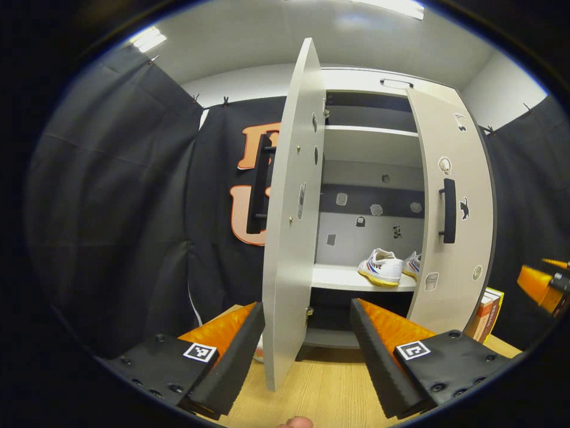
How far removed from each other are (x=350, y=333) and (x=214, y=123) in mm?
1359

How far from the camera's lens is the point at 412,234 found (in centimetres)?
60.0

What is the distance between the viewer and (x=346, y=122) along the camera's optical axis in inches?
22.37

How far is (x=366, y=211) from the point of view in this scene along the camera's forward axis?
2.135ft

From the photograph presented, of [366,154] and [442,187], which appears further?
[366,154]

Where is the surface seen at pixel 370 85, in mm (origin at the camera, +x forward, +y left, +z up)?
(428, -255, 473)

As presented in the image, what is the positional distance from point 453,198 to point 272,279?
14.78 inches

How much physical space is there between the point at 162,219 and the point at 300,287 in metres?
0.80

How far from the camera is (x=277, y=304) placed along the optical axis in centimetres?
19.2

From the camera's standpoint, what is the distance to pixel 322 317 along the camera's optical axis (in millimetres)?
560

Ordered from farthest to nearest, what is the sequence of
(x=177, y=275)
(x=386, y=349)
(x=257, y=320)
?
(x=177, y=275), (x=257, y=320), (x=386, y=349)

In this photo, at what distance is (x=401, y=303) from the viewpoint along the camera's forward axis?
554 mm

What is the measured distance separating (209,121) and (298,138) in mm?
1090

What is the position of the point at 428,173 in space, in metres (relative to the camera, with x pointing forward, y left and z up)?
(0.309, -0.301, 0.102)

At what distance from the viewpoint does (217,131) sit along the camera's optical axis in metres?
1.01

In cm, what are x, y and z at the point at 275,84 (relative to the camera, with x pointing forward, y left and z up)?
(99.8, 9.5, 98.3)

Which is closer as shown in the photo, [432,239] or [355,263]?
[432,239]

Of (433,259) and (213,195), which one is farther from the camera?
(213,195)

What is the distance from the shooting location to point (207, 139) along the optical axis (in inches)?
39.38

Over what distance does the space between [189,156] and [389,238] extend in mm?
1097

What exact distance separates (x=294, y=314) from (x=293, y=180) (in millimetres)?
237

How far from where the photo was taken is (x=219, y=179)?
100.3 centimetres

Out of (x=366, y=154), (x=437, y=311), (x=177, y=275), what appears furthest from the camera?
(x=177, y=275)
